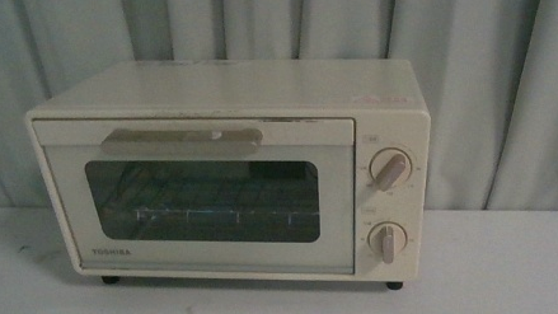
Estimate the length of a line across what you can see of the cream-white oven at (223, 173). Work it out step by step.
True size: about 33.6 cm
Opposite edges: (42, 173), (425, 173)
Size in pixels = 425 - 42 = 383 px
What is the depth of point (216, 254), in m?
0.468
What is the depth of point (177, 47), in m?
0.536
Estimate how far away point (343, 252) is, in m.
0.460
